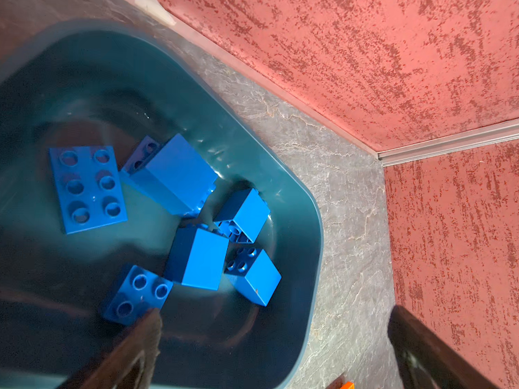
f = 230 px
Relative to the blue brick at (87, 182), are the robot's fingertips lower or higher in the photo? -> lower
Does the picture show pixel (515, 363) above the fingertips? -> no
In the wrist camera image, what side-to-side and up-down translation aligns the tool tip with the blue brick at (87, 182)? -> left: 0.113 m; up: 0.026 m
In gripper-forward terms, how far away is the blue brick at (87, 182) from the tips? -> 0.069 m
